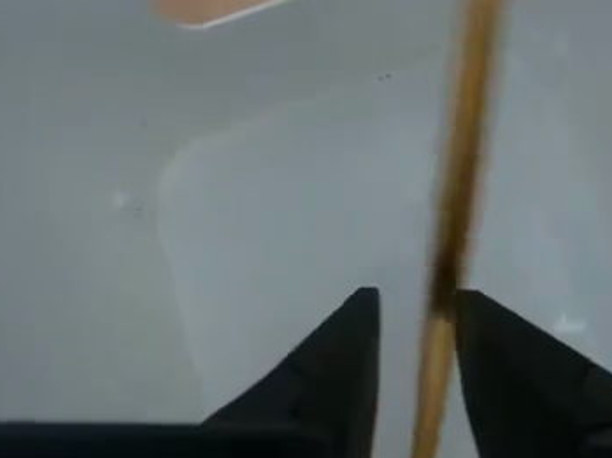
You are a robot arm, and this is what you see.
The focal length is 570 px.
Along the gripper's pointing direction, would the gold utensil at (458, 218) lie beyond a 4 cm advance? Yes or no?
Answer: yes
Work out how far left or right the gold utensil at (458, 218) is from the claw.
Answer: 1.4 cm to the right
